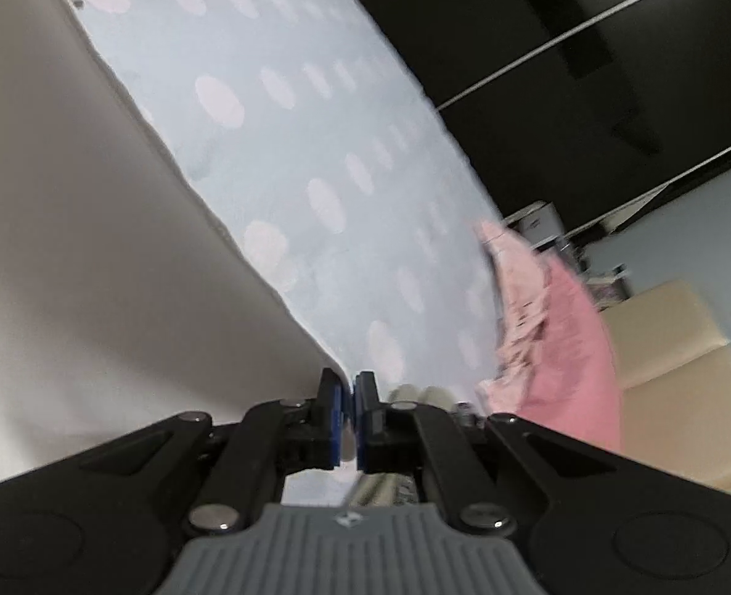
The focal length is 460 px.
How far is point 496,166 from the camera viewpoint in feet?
7.128

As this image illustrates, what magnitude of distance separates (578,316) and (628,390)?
0.490 metres

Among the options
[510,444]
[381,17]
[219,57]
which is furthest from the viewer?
[381,17]

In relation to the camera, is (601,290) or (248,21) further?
(601,290)

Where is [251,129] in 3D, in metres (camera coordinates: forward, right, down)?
(0.460, -0.122, -0.179)

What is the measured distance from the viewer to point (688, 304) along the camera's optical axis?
1.259 metres

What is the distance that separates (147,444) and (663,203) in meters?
2.625

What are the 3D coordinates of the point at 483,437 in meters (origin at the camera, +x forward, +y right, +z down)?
(0.090, 0.024, 0.029)

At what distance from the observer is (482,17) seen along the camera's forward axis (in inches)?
73.25

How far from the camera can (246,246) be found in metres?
0.385

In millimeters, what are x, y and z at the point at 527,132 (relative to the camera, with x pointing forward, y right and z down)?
(2058, 799, -798)

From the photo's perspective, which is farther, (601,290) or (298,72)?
(601,290)

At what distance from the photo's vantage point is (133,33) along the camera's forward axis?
13.90 inches

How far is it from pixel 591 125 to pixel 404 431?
2329mm

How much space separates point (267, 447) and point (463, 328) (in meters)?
0.684

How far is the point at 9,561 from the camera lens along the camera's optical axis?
0.038 m

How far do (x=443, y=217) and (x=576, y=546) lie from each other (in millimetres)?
889

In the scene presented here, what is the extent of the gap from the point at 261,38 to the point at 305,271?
38.4 cm

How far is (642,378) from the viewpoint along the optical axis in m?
1.167

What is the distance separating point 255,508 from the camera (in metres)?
0.062

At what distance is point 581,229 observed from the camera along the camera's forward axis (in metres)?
2.201

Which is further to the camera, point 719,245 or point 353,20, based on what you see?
point 719,245

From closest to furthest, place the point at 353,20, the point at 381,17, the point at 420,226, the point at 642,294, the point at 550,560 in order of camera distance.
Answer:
the point at 550,560 → the point at 420,226 → the point at 353,20 → the point at 642,294 → the point at 381,17
